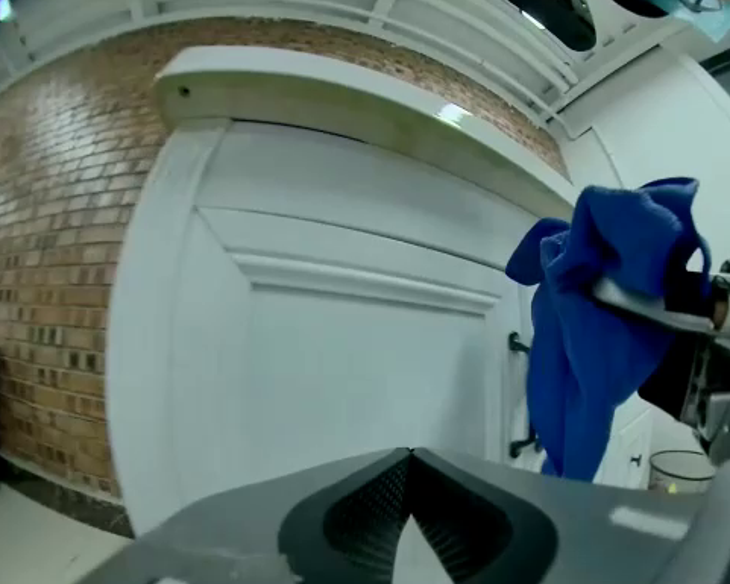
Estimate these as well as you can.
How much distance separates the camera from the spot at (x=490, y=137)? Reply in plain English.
The spot at (x=490, y=137) lies at roughly 18.4 cm from the camera.
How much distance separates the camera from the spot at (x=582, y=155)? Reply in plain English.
The spot at (x=582, y=155) lies at roughly 121.9 cm from the camera.
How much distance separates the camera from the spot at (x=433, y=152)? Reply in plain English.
The spot at (x=433, y=152) lies at roughly 19.7 cm from the camera.
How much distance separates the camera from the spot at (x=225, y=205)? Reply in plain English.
The spot at (x=225, y=205) lies at roughly 15.2 cm from the camera.
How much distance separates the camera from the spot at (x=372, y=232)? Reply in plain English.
The spot at (x=372, y=232) lies at roughly 17.5 cm from the camera.
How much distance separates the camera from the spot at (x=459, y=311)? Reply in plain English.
The spot at (x=459, y=311) lies at roughly 18.4 cm from the camera.
